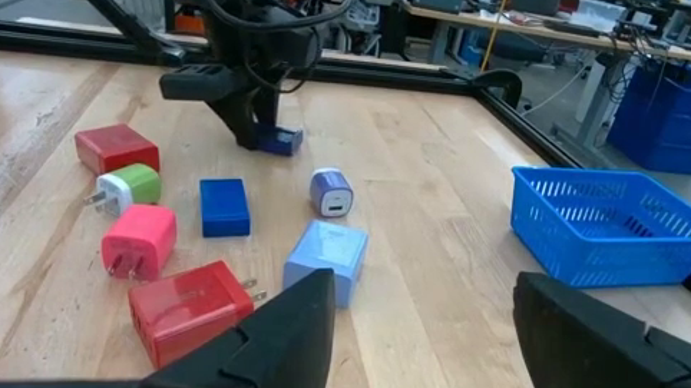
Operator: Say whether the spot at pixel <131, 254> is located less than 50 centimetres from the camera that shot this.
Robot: yep
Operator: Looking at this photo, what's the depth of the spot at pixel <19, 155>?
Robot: 41.5 centimetres
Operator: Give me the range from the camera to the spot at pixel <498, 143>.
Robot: 60.5 centimetres
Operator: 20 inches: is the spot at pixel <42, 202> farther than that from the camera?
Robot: nope
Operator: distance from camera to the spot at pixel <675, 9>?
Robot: 450.7 centimetres
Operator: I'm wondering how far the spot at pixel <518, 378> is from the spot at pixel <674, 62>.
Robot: 326.8 centimetres
